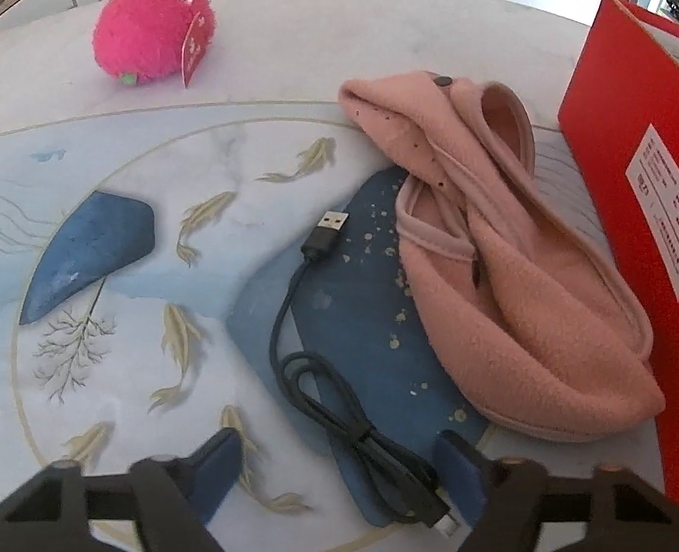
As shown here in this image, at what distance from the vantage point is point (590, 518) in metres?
0.06

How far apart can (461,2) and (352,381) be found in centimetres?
44.2

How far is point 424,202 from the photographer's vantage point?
21.3 cm

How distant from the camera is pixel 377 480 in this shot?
14.8 cm

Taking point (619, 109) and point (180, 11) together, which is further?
point (180, 11)

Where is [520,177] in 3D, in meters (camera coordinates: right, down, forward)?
(0.083, -0.048, 0.196)

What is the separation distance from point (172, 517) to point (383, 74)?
0.31 meters

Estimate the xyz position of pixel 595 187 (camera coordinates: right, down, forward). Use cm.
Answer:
(14.9, -5.6, 23.1)

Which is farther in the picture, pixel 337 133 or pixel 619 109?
pixel 337 133

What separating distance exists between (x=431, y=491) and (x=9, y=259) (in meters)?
0.25

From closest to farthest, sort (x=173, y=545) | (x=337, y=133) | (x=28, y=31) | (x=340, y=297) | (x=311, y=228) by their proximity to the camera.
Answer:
(x=173, y=545), (x=340, y=297), (x=311, y=228), (x=337, y=133), (x=28, y=31)

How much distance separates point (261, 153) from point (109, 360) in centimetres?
14.1

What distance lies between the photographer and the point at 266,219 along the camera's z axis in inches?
8.68

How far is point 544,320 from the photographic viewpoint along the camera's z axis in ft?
0.50

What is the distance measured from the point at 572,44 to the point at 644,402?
406mm

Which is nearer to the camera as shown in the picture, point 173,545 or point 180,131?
point 173,545

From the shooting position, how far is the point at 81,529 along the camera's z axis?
0.199 feet

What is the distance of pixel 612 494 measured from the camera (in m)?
0.07

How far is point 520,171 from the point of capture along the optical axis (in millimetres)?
198

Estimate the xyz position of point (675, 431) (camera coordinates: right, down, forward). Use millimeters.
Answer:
(142, 60, 142)

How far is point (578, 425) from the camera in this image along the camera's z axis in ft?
0.44

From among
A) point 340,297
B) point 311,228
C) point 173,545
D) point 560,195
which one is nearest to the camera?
point 173,545

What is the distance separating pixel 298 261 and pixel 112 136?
173 millimetres
